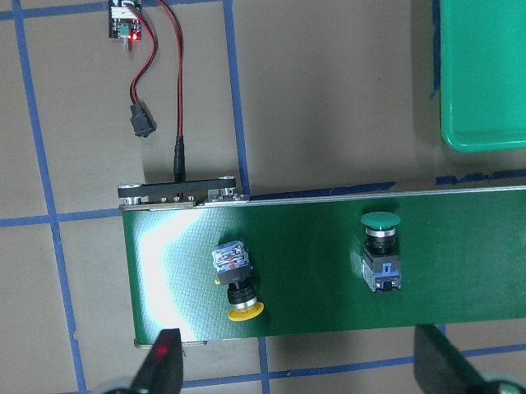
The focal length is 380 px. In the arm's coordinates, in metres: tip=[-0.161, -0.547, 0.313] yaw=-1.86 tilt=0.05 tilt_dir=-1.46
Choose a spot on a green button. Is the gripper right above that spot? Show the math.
Green button: at (379, 221)
Spot straight below the gripper: (268, 230)
Gap right in the picture: about 0.114 m
Gap up in the picture: about 0.009 m
Picture right, in the arm's axes = (cos(yaw), sin(yaw)) = (cos(-1.86), sin(-1.86)) = (-0.285, -0.958)
Picture up, in the arm's axes = (-sin(yaw), cos(yaw)) = (0.958, -0.285)
Move = gap right * picture right + gap up * picture up = 0.114 * (-0.285, -0.958) + 0.009 * (0.958, -0.285) = (-0.024, -0.112) m
Goal = tip + move = (-0.161, -0.547) + (-0.024, -0.112) = (-0.185, -0.659) m
Distance to move = sqrt((-0.024)^2 + (-0.112)^2) = 0.115 m
Lined up (within 0.02 m)? 0.115 >= 0.02, so no
